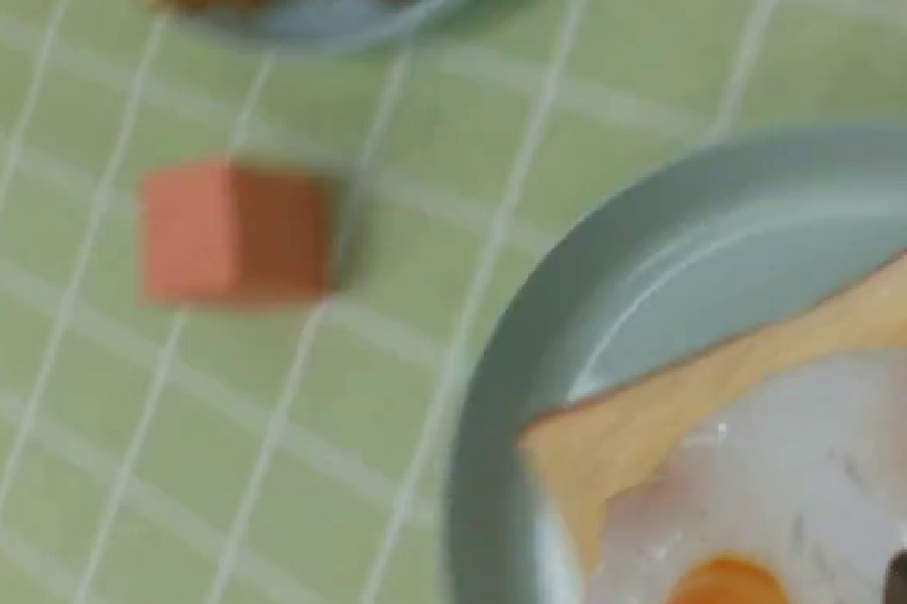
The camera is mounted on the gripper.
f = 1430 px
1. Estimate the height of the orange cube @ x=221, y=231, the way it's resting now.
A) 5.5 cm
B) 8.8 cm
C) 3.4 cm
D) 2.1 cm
C
